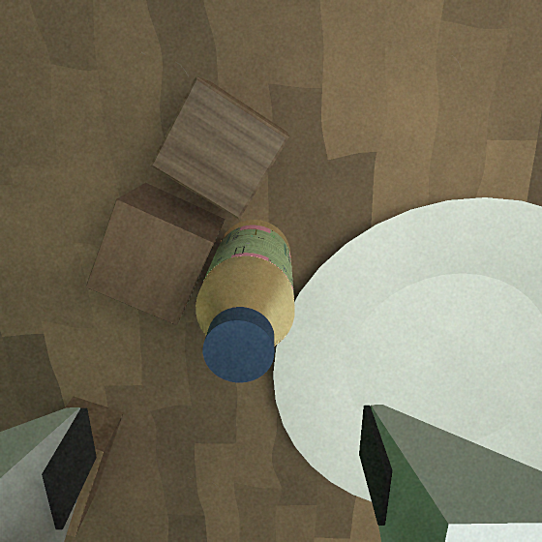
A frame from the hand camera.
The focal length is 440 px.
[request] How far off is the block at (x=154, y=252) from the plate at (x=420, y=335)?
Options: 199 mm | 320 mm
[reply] 199 mm
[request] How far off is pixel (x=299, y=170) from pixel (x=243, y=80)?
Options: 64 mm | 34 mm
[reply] 64 mm
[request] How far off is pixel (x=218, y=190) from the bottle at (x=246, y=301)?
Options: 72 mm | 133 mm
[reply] 72 mm
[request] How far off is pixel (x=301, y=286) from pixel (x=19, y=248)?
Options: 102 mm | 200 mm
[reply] 200 mm
